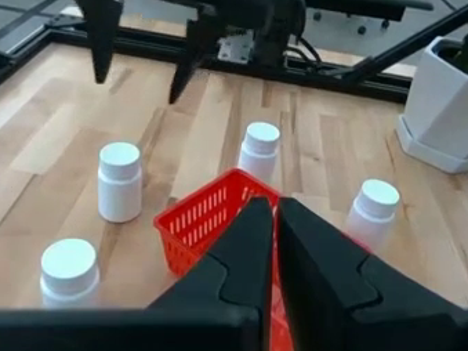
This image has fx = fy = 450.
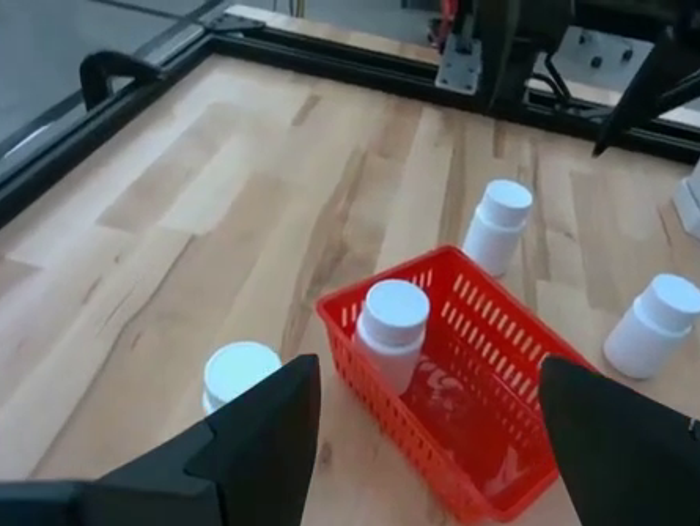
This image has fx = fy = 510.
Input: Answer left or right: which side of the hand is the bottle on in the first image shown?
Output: left
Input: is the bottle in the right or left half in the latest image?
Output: right
